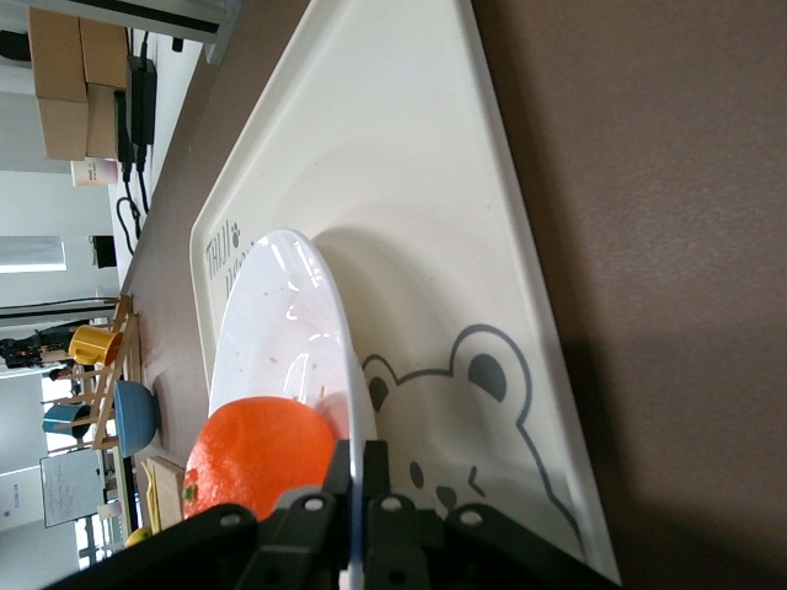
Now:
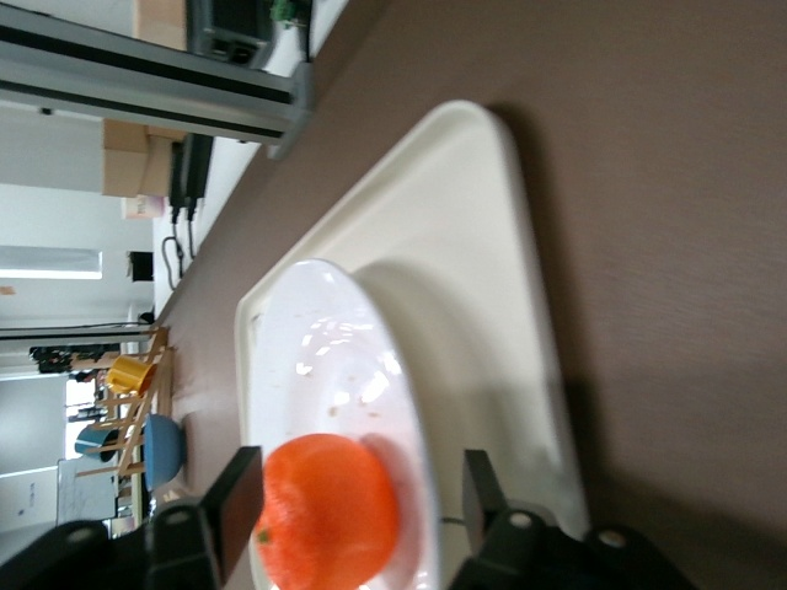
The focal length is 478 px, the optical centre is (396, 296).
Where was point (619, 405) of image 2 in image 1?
[582, 174]
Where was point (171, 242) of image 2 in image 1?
[125, 203]
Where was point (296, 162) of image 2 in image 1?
[235, 59]
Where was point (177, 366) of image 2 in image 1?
[144, 332]
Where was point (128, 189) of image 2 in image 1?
[74, 151]
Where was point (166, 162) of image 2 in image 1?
[111, 117]
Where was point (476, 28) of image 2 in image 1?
out of view
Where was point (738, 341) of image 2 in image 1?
[714, 35]
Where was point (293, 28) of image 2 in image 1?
out of view
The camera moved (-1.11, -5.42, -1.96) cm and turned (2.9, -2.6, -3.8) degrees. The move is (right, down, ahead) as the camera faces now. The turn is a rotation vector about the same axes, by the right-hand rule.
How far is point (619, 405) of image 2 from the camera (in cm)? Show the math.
Match in image 1: (582, 174)
Lens distortion: small
Corrected for the turn = (582, 174) rotated by (-2.9, 2.6, 3.8) degrees = (612, 211)
Shift in y = 211 - 405 = -194 px
Pixels from centre = 211 - 296 = -85 px
Depth = (focal length × move down - pixels from centre × move ahead) / shift = (478 × (-5.42) - (-85) × (-1.96)) / (-194) = (-2590.76 - 166.6) / (-194) = -2757.36 / (-194) = 14.2 cm
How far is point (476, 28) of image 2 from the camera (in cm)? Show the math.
Match in image 1: out of view, so can't triangulate
Depth ≈ 19.3 cm
